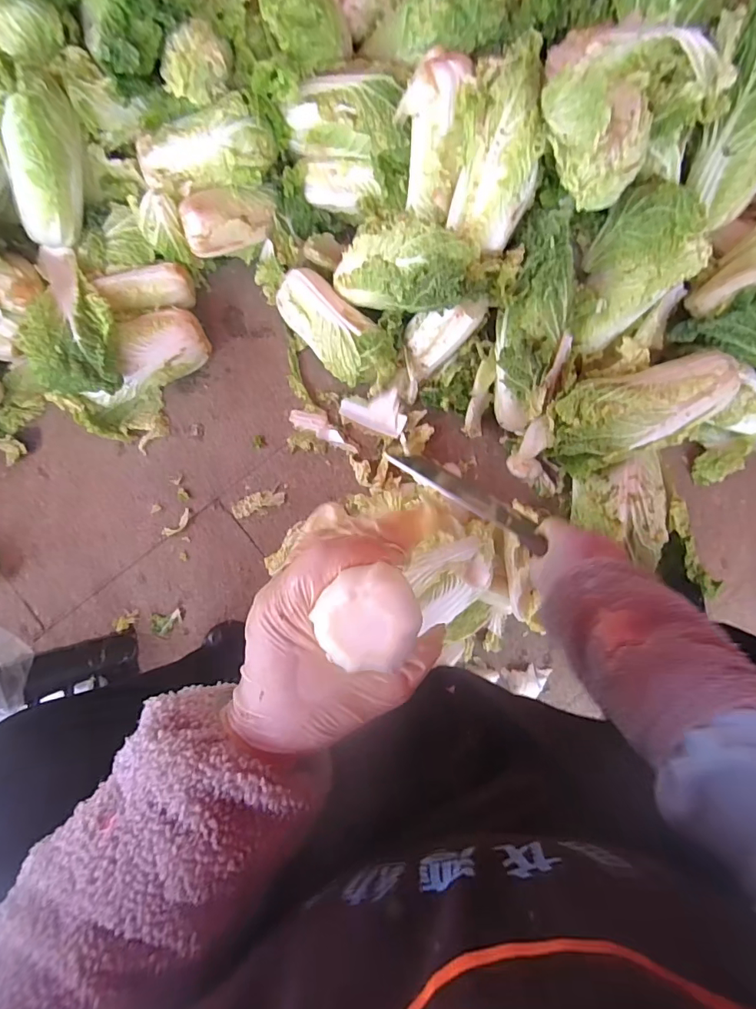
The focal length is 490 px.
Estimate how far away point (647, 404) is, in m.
0.610
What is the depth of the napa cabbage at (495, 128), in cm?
59.7
